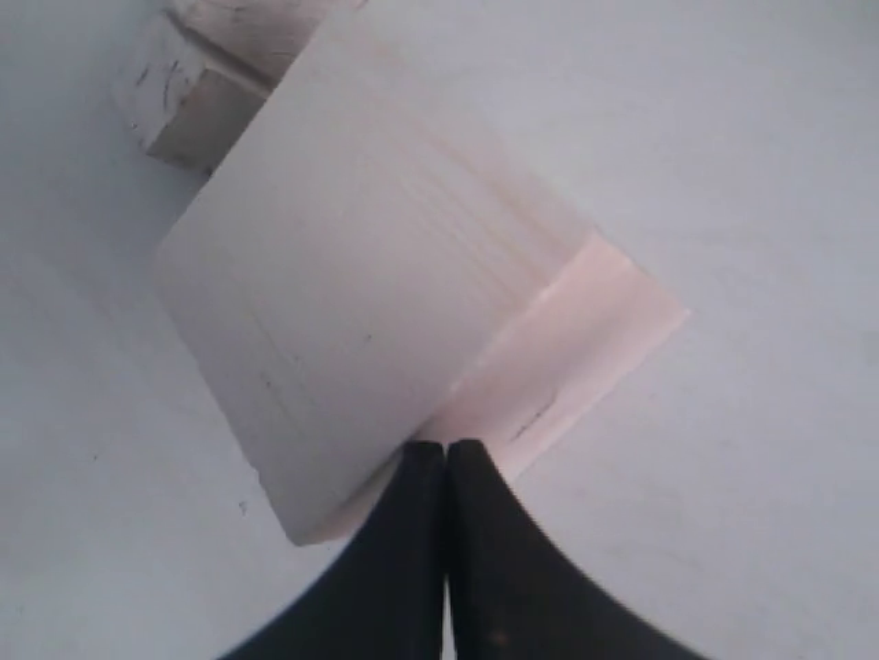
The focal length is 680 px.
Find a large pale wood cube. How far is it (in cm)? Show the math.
Position in the image: (377, 282)
Edge pixels: (239, 439), (517, 159)
Size in the image = √((517 − 239)² + (439 − 159)²) = 395 px
Real size ≈ 8.3 cm
Distance = focal length × real size / size in the image = 680 × 8.3 / 395 = 14.3 cm
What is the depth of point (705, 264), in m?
0.177
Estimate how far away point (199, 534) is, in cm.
25.2
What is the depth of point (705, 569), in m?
0.166
